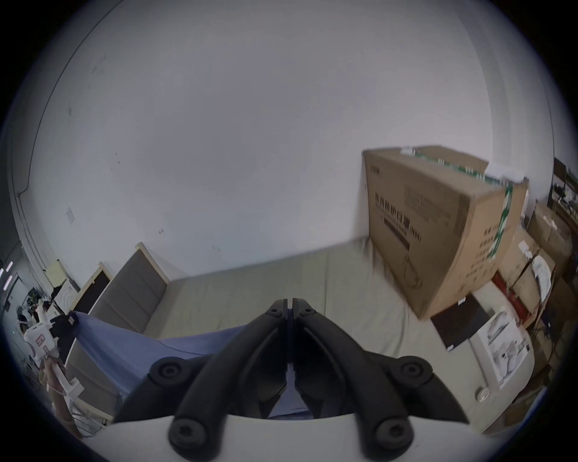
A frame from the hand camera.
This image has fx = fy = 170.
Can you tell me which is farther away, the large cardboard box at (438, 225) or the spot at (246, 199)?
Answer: The spot at (246, 199)
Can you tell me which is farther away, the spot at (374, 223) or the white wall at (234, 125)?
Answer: The spot at (374, 223)
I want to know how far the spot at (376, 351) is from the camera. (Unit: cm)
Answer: 43.8 centimeters
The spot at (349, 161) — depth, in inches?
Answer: 29.4 inches
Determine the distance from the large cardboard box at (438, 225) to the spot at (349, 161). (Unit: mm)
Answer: 525 millimeters
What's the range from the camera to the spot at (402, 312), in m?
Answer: 0.521 meters
